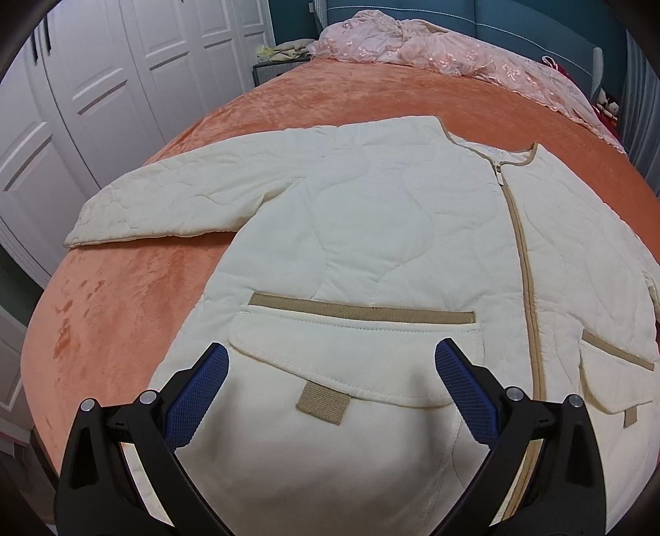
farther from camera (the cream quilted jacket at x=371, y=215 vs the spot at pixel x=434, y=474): cream quilted jacket at x=371, y=215
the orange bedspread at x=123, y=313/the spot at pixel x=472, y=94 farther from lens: spot at pixel x=472, y=94
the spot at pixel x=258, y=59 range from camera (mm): 1250
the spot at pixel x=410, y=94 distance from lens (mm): 499
